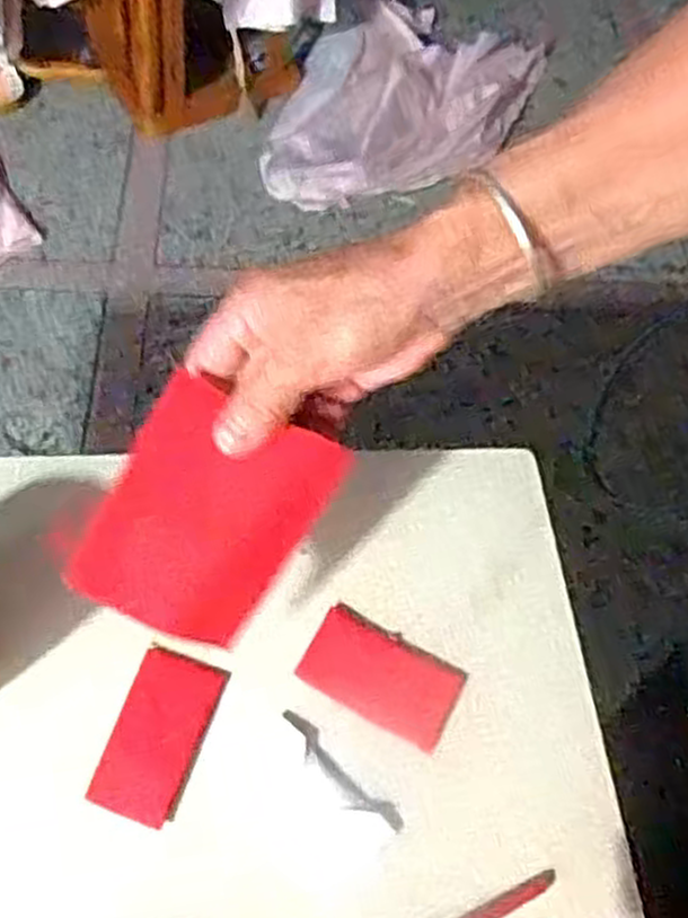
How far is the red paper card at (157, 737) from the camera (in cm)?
43.8
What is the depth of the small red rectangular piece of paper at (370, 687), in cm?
44.8
